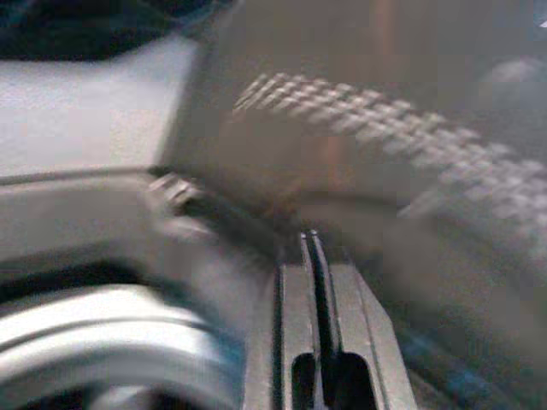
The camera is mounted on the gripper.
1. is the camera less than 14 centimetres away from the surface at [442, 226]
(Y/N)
N
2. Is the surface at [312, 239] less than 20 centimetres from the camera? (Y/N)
Y
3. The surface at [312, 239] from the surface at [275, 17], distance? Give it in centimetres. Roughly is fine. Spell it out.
twenty-six centimetres
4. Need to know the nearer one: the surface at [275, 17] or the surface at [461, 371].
the surface at [461, 371]
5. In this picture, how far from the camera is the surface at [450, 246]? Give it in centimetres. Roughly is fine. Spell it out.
twenty-three centimetres
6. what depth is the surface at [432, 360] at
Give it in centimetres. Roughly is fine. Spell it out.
twenty-three centimetres
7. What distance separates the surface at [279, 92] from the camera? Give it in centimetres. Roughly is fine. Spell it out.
thirty centimetres
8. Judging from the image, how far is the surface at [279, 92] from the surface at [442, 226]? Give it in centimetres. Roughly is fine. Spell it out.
seventeen centimetres
